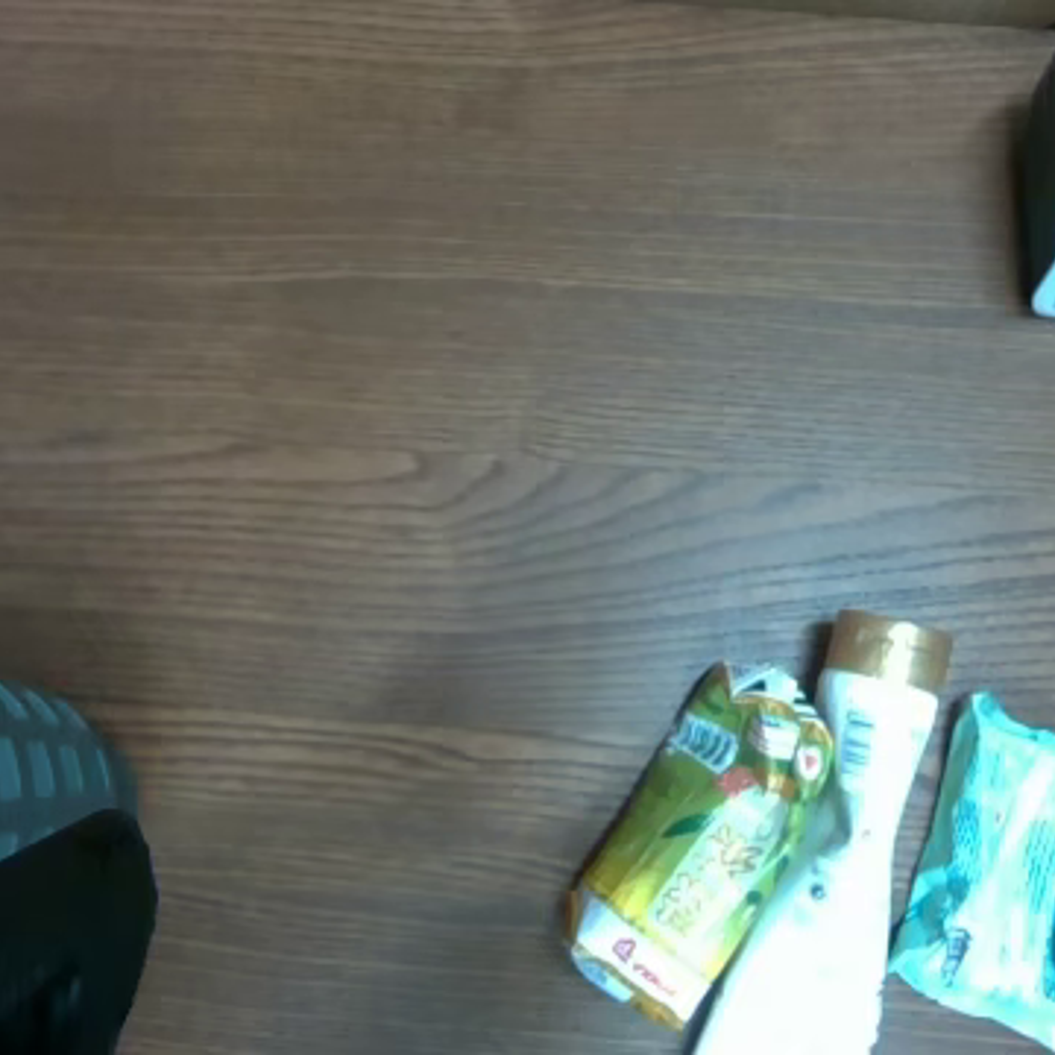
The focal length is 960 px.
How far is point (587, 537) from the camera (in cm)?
43.4
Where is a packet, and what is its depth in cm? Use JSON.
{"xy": [678, 880], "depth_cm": 35.9}
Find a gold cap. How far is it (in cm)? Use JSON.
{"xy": [895, 649], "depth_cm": 37.5}
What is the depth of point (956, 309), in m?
0.462
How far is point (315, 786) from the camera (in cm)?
40.8
